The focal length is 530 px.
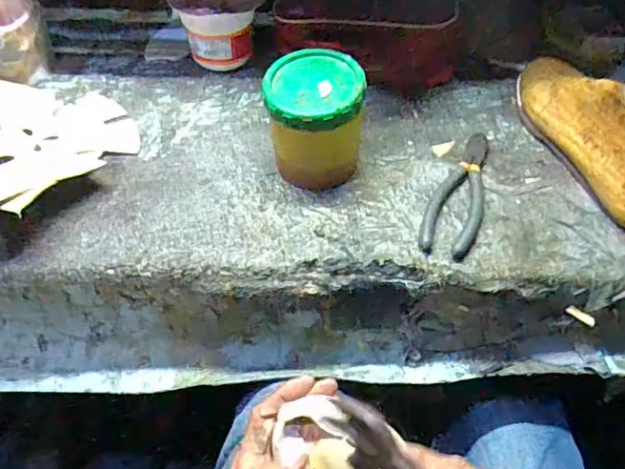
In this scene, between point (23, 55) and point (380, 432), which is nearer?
point (380, 432)

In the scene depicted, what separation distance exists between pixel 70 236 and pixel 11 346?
5.63 inches

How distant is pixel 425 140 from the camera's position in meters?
0.59

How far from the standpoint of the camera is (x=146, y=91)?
644 millimetres

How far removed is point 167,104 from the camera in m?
0.63

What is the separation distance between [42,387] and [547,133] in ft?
1.94

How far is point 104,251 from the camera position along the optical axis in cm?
49.0

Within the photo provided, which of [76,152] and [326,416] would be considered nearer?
[326,416]

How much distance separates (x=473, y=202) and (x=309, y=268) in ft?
0.59

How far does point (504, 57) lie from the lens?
0.70 meters

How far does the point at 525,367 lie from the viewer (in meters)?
0.52

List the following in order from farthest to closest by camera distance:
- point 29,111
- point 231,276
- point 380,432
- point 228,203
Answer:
1. point 29,111
2. point 228,203
3. point 231,276
4. point 380,432

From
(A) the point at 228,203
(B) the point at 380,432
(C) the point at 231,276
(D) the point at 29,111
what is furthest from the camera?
(D) the point at 29,111

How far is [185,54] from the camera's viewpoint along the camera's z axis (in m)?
0.69

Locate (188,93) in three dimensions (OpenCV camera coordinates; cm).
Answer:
(-15.1, -17.0, 64.4)

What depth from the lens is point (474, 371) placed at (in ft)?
1.71

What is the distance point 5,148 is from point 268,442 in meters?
0.40

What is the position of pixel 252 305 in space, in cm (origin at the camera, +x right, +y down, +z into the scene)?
(-5.5, 6.5, 48.7)

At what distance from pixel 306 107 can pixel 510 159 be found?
239 mm

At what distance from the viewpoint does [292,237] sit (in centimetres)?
50.1

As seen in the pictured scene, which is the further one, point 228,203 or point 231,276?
point 228,203

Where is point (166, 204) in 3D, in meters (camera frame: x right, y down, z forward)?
(-0.146, -0.030, 0.528)

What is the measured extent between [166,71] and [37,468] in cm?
63.2
